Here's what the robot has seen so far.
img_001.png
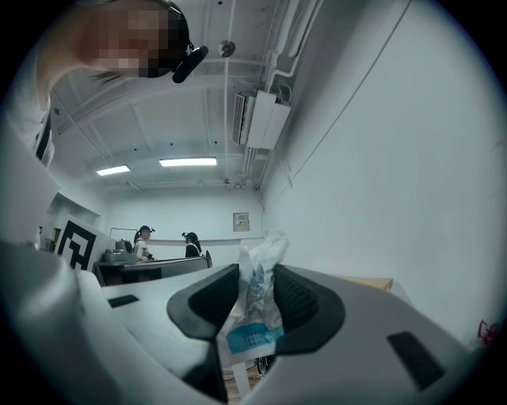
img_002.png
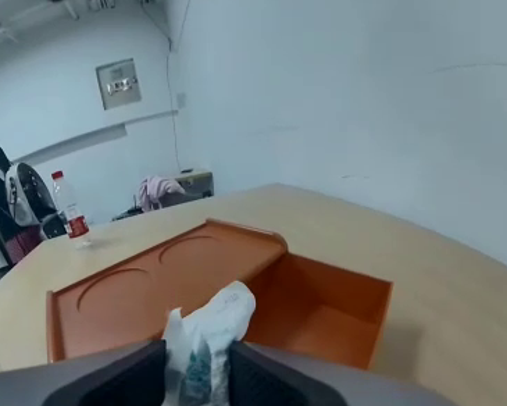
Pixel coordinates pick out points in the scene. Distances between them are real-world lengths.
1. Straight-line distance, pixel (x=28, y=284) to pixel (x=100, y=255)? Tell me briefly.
approx 0.20m
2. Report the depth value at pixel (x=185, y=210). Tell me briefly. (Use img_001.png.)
About 3.24m.
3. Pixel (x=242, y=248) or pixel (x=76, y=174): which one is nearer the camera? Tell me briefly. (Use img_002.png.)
Pixel (x=242, y=248) is in front.
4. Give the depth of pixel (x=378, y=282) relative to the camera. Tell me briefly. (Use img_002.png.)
It's roughly 0.19m from the lens.
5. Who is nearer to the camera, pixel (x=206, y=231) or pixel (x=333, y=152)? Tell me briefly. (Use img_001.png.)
Pixel (x=333, y=152), I think.
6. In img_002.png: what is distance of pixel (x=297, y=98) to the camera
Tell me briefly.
0.73m, roughly.
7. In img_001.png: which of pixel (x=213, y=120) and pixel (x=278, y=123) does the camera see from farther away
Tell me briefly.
Pixel (x=213, y=120) sits farther back.
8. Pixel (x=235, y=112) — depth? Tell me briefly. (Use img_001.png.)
Around 1.56m.
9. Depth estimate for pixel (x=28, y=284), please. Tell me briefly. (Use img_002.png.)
I'd say 0.28m.
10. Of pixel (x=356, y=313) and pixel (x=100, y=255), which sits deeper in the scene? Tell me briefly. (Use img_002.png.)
Pixel (x=100, y=255), by depth.
